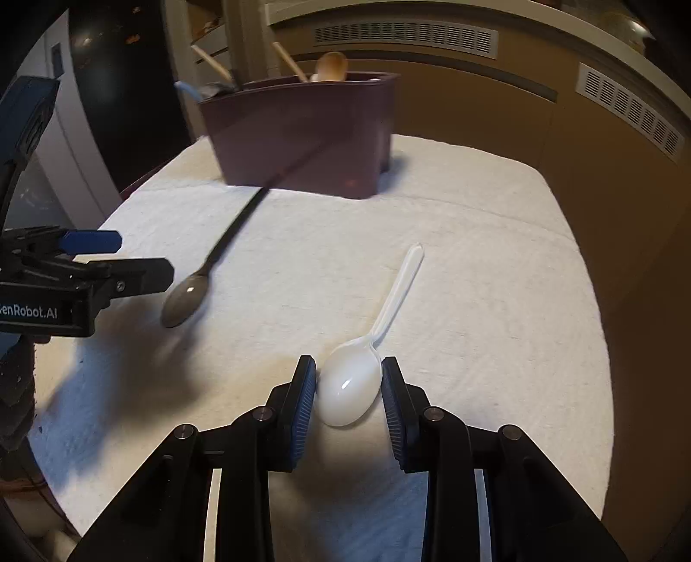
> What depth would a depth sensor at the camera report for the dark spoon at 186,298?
approx. 16.1 cm
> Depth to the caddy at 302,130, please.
approx. 18.6 cm
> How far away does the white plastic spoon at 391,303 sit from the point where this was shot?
approx. 16.0 cm
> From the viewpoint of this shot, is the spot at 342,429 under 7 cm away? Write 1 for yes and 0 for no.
0
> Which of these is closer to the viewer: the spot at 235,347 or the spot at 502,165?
the spot at 235,347
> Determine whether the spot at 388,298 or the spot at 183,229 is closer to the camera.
the spot at 388,298
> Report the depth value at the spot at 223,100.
approx. 17.5 cm
